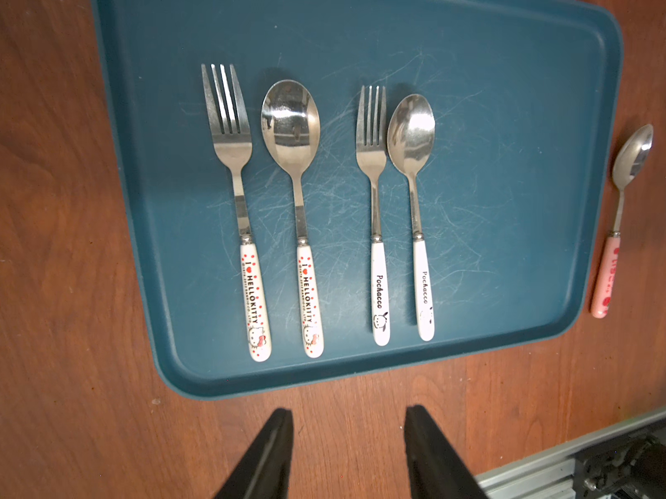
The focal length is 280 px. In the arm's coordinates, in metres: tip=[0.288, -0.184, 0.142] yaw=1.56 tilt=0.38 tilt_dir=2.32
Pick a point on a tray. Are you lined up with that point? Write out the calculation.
Tray: at (520, 173)
Going straight down, the gripper lands at: (310, 291)
Gap right in the picture: about 0.186 m
Gap up in the picture: about 0.080 m
Picture right, in the arm's axes = (cos(yaw), sin(yaw)) = (cos(1.56), sin(1.56)) = (0.011, 1.000)
Picture up, in the arm's axes = (-sin(yaw), cos(yaw)) = (-1.000, 0.011)
Move = gap right * picture right + gap up * picture up = 0.186 * (0.011, 1.000) + 0.080 * (-1.000, 0.011) = (-0.078, 0.187) m
Goal = tip + move = (0.288, -0.184) + (-0.078, 0.187) = (0.210, 0.003) m
Length of the move = sqrt((-0.078)^2 + 0.187^2) = 0.203 m
Lined up (within 0.02 m)? 0.203 >= 0.02, so no
